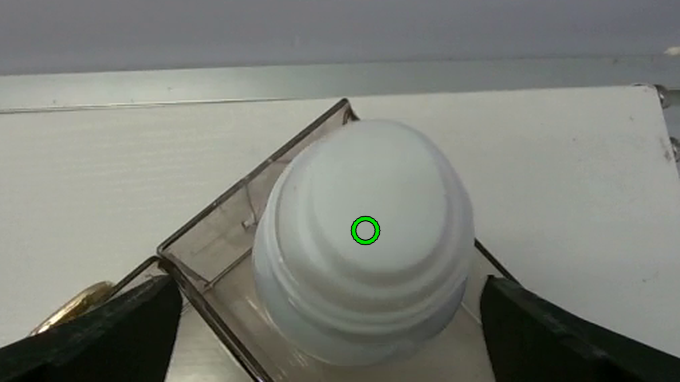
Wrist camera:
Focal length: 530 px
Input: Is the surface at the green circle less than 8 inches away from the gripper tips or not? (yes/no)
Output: Yes
